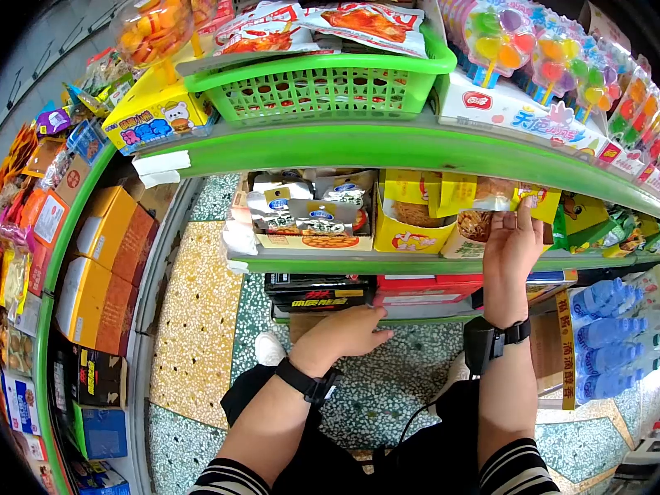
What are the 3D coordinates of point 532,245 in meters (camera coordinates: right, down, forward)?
(0.253, -0.003, 0.243)

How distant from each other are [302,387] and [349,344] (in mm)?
82

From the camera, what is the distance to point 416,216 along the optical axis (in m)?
0.358

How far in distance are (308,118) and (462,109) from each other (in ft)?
0.399

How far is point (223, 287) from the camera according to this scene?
0.911 m

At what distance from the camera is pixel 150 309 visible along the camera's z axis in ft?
2.560

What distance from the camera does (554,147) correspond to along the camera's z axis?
156mm

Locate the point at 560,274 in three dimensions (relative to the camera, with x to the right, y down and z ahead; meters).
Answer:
(0.544, 0.065, 0.413)

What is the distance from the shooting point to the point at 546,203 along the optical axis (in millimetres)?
248

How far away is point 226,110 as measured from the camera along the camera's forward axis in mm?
169

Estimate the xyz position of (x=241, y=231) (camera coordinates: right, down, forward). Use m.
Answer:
(-0.149, -0.026, 0.405)

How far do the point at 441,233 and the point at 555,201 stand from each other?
7.10 inches

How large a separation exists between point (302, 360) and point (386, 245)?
0.722 ft

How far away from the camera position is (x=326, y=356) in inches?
11.45

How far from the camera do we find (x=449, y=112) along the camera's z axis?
0.162m

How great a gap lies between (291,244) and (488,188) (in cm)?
30.9

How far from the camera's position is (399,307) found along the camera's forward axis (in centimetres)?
68.6
